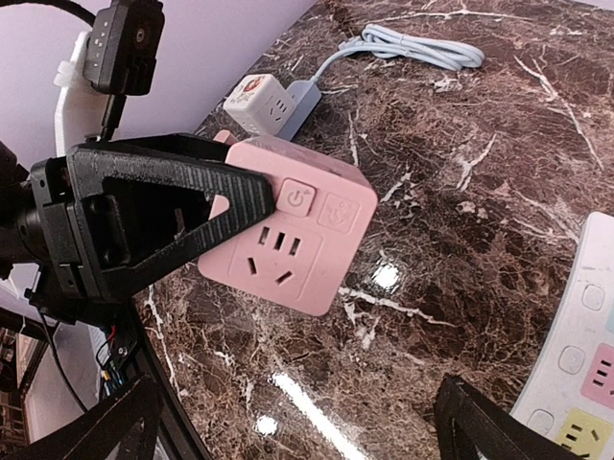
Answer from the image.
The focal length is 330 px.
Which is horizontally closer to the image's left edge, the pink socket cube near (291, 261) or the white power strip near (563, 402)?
the pink socket cube
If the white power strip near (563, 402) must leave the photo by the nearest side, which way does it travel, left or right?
right
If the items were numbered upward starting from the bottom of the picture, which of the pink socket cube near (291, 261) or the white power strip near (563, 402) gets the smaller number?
the white power strip
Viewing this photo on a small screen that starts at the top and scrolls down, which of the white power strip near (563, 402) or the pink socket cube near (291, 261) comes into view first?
the pink socket cube
